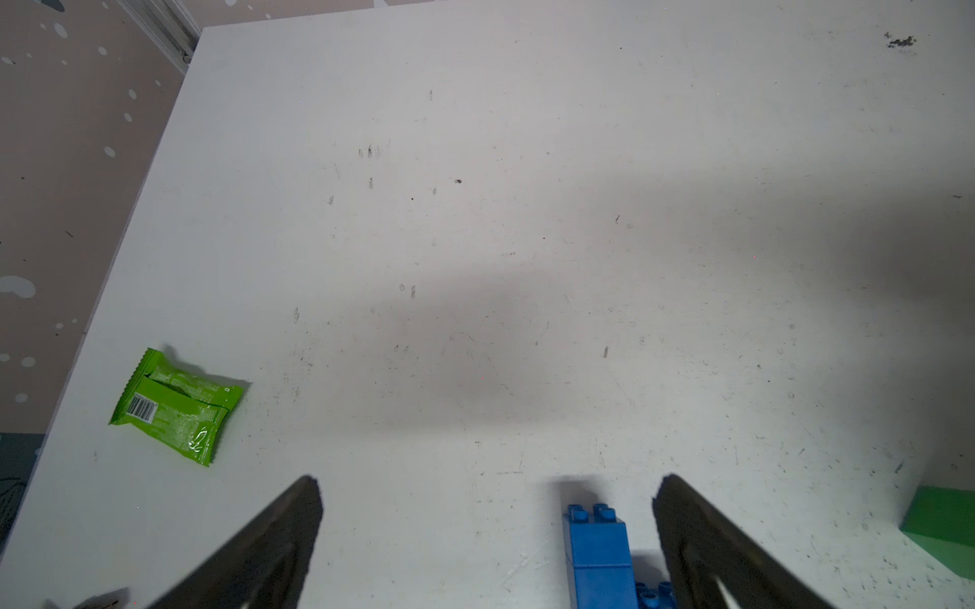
Question: Moving forward 20 centimeters along where it's aimed, does the hand stay short of the white barcode label @ (143,407)? Reply YES or NO.
Answer: NO.

Question: If you want to line up with the white barcode label @ (143,407), is it a left or a right move?
Answer: Left.

